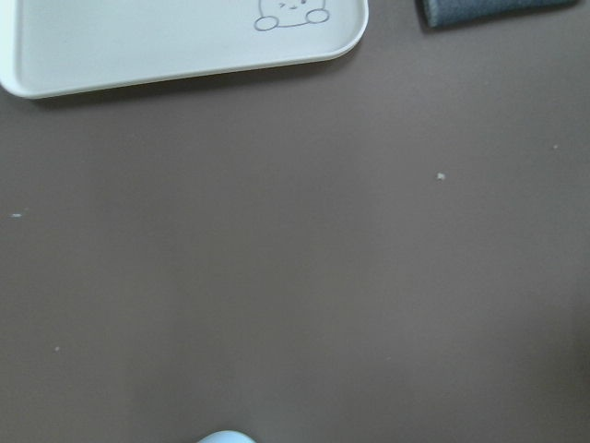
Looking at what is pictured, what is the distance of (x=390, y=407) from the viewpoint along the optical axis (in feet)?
0.972

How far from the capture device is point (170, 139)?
13.36 inches

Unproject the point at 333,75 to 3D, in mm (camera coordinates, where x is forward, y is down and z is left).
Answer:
(333, -113, -29)

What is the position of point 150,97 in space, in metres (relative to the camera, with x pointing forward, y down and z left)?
(0.346, -0.100, 0.118)

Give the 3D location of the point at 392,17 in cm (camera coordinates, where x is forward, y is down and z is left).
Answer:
(33.4, -15.9, -7.5)

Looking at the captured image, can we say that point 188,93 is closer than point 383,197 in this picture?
No

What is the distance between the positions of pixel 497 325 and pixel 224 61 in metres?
0.284

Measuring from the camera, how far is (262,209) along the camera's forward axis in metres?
0.324

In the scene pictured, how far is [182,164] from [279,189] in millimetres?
80

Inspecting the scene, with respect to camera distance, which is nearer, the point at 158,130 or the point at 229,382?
the point at 229,382

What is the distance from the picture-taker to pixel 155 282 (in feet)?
1.066

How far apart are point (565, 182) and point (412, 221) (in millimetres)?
112

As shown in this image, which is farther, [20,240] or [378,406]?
[20,240]

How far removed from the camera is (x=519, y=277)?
29.9 cm

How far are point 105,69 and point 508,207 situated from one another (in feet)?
1.093

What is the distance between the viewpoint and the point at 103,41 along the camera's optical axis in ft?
1.168

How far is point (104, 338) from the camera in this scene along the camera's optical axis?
0.323m

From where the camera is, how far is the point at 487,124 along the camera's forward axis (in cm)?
31.6

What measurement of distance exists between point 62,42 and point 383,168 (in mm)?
289

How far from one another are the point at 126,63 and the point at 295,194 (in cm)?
17.8

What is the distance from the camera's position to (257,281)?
0.317 m
